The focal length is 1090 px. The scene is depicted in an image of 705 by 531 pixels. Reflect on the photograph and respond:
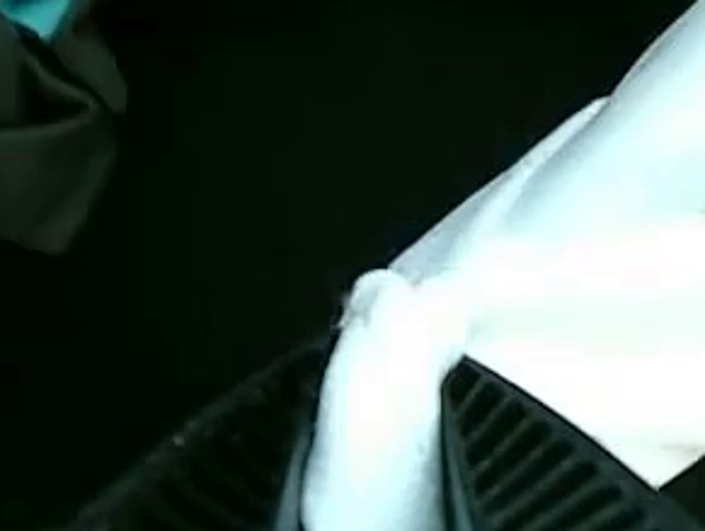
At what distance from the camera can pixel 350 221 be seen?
12.68 inches

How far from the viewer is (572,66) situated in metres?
0.292

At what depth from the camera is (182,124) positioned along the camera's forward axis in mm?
340

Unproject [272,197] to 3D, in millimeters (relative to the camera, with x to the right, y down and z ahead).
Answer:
(-24, -20, 331)

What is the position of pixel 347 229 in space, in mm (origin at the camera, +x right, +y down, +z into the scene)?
(-1, -11, 322)

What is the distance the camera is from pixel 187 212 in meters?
0.341

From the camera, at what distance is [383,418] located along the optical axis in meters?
0.124

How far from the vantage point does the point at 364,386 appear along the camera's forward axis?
125 mm

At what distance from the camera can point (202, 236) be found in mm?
340

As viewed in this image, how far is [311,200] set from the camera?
0.327 metres

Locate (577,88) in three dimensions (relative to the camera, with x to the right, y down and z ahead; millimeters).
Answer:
(61, -48, 292)

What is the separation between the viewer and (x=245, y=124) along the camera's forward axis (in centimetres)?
33.3
